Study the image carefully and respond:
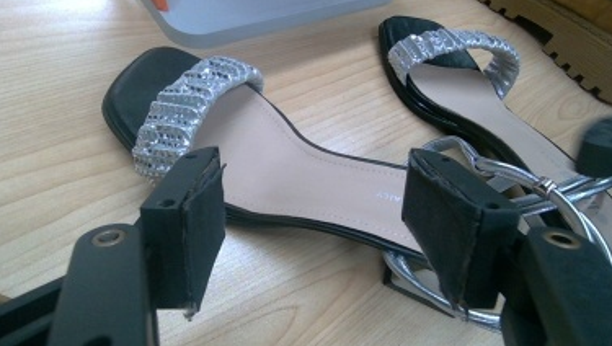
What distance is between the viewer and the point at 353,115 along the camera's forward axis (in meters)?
0.263

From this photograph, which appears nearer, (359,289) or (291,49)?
(359,289)

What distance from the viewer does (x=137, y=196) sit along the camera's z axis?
0.608 ft

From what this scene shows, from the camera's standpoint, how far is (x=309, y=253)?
19.6 centimetres

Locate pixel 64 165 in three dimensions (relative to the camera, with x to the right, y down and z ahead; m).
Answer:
(-0.129, -0.004, 0.182)

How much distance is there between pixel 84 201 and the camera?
0.577 feet

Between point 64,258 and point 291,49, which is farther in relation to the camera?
point 291,49

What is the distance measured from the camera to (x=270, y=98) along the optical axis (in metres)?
0.248

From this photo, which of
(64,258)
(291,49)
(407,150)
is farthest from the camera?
(291,49)

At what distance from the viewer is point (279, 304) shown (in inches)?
7.00

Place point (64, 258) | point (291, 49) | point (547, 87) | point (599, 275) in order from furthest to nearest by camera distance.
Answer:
point (547, 87) > point (291, 49) > point (64, 258) > point (599, 275)

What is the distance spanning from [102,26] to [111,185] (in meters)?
0.126

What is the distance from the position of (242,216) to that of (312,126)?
91 mm

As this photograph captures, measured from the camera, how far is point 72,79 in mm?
211

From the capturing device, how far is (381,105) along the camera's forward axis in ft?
0.907

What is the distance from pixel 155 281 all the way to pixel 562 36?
0.454 meters

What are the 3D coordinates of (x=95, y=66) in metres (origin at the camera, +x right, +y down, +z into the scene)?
(-0.135, -0.068, 0.221)

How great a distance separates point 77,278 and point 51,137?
0.546 ft

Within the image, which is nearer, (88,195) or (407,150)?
(88,195)

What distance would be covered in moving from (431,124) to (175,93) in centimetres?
19.5

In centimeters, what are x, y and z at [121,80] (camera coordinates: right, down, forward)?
(-10.6, -5.3, 19.9)

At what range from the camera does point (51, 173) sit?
178mm

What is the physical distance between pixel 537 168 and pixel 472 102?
0.264 feet
